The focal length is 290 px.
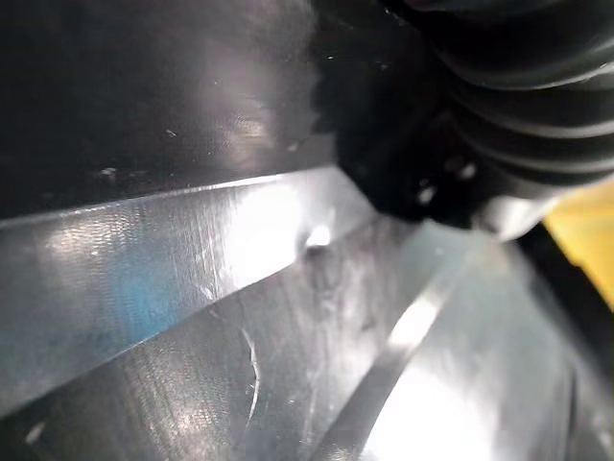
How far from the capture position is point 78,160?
70 millimetres

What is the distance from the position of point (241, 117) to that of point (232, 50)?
3.2 cm

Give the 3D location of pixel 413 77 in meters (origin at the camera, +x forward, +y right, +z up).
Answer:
(0.063, 0.021, 0.035)

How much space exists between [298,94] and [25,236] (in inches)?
2.88

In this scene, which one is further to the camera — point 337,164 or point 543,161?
point 337,164

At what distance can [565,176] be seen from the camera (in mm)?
76

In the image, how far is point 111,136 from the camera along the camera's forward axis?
0.067 metres

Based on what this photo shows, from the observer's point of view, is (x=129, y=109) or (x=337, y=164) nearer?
(x=129, y=109)

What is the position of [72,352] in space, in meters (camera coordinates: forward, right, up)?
(0.063, -0.053, -0.025)

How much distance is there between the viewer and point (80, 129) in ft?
0.212

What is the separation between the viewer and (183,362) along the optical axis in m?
0.067

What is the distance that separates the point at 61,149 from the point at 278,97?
0.169ft

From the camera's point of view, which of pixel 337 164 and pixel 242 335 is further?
pixel 337 164

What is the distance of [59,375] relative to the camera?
61mm

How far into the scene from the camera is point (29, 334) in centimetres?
6.2

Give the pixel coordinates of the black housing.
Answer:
[191, 287]

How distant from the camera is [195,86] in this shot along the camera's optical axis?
0.061 metres

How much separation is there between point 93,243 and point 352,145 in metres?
0.077
